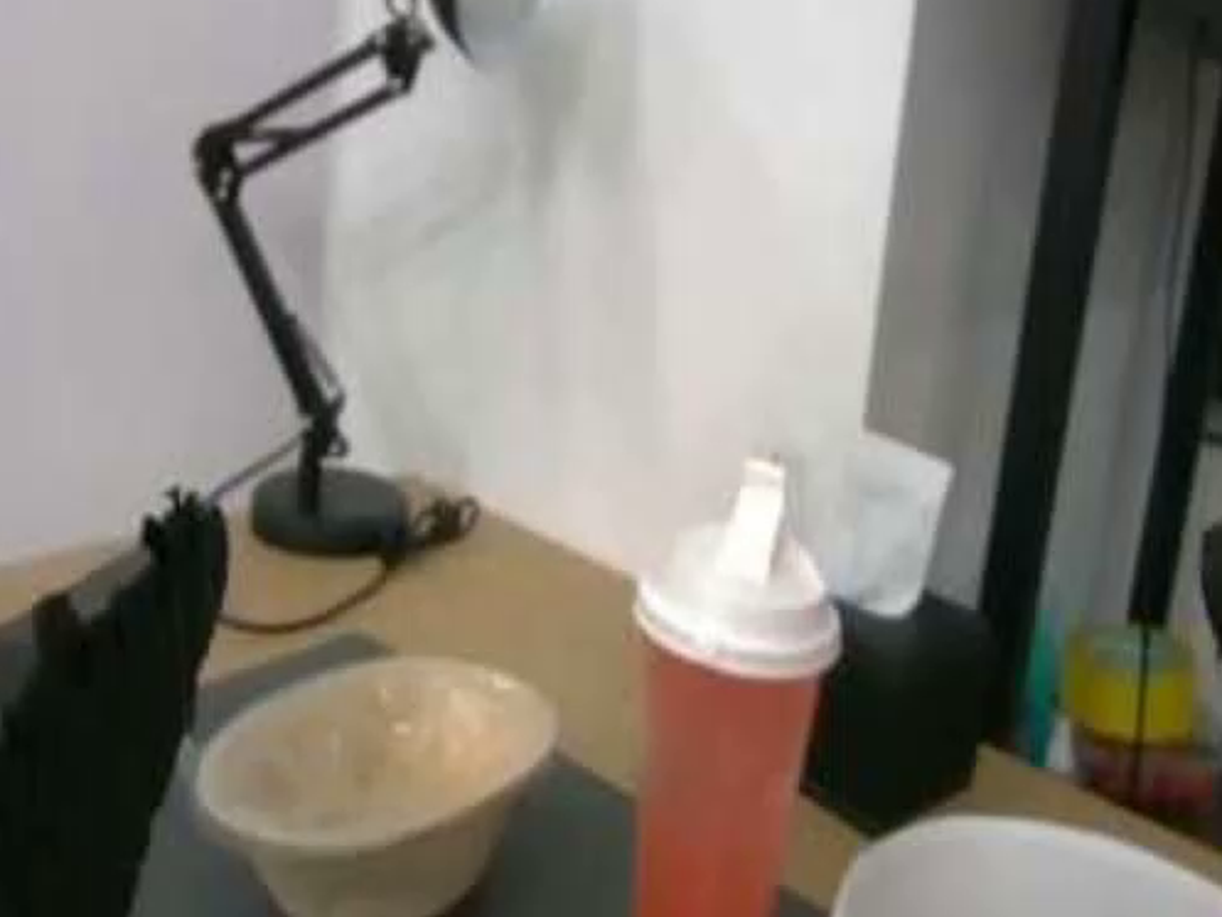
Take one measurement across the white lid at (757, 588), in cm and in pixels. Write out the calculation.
True size ~ 7.6 cm
Edges: (692, 531), (834, 656)
Size in the image = sqrt((834 - 692)**2 + (656 - 531)**2) = 189 px
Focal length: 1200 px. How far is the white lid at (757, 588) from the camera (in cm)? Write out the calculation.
Depth = focal length * true size / size in the image = 1200 * 7.6 / 189 = 48.3 cm
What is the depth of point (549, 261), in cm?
117.1
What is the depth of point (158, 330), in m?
1.354
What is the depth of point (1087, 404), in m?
1.234
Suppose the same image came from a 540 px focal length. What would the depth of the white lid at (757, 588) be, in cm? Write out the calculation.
Depth = focal length * true size / size in the image = 540 * 7.6 / 189 = 21.7 cm
